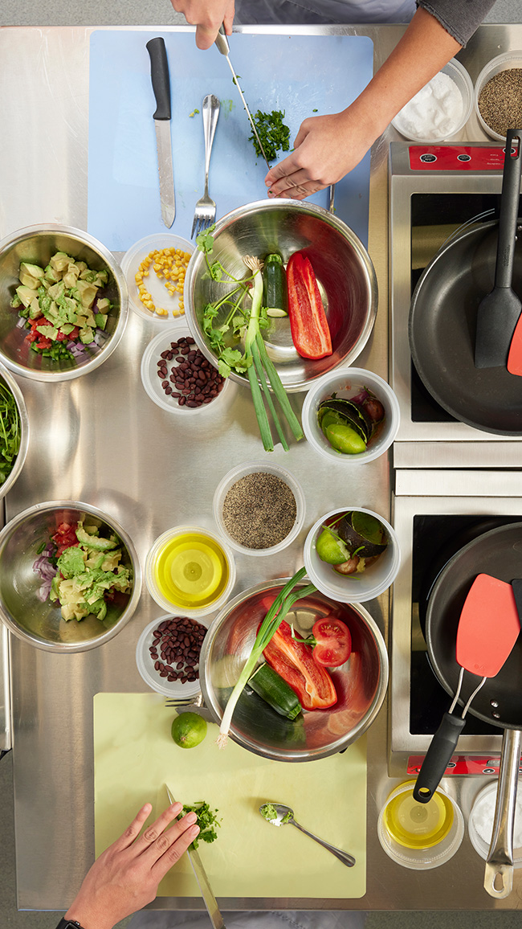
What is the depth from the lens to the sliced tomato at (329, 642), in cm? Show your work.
Opposite edges: (332, 616), (332, 667)
Physical size across the view ≈ 9.7 cm
Size in pixels = 667 − 616 = 51 px
Focal length ≈ 590 px
Depth = focal length × physical size / size in pixels = 590 × 9.7 / 51 = 112.2 cm
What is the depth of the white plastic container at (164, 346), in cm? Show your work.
Opposite edges: (156, 334), (208, 409)
Physical size across the view ≈ 18.0 cm
Size in pixels = √((208 − 156)² + (409 − 334)²) = 91 px
Depth = focal length × physical size / size in pixels = 590 × 18.0 / 91 = 116.7 cm
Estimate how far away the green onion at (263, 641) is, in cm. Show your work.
Opposite edges: (311, 584), (217, 744)
Physical size across the view ≈ 32.9 cm
Size in pixels = √((311 − 217)² + (744 − 584)²) = 186 px
Depth = focal length × physical size / size in pixels = 590 × 32.9 / 186 = 104.4 cm
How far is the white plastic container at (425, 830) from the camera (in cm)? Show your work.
Opposite edges: (414, 781), (414, 869)
Physical size across the view ≈ 17.8 cm
Size in pixels = 869 − 781 = 88 px
Depth = focal length × physical size / size in pixels = 590 × 17.8 / 88 = 119.3 cm
